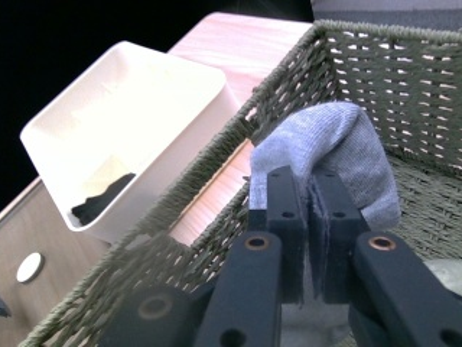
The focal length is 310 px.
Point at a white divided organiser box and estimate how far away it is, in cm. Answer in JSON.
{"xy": [137, 114], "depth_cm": 47.1}
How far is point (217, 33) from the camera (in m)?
0.532
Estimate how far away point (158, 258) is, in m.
0.191
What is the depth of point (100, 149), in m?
0.458
